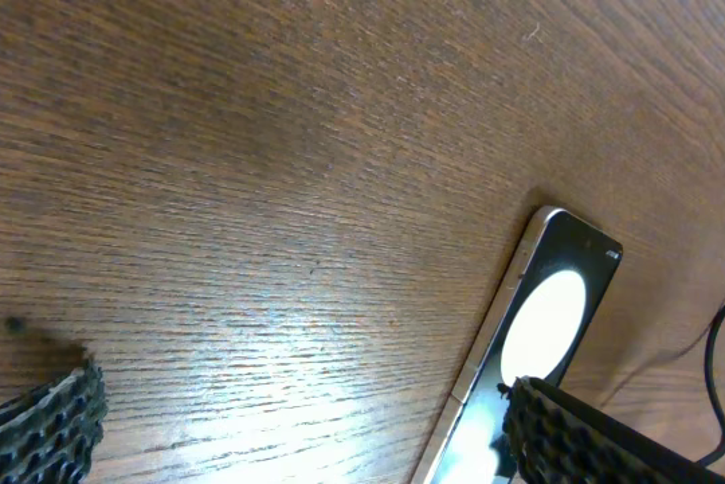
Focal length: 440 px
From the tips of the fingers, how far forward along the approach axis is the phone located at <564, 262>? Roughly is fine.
3 inches

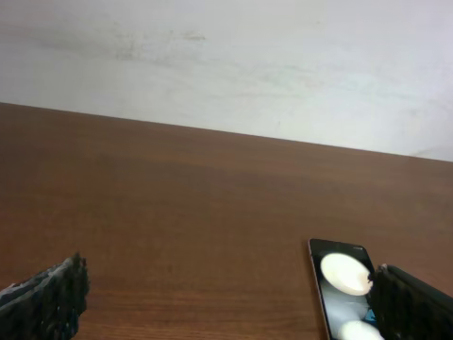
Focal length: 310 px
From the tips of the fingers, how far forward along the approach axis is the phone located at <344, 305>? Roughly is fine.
5 inches

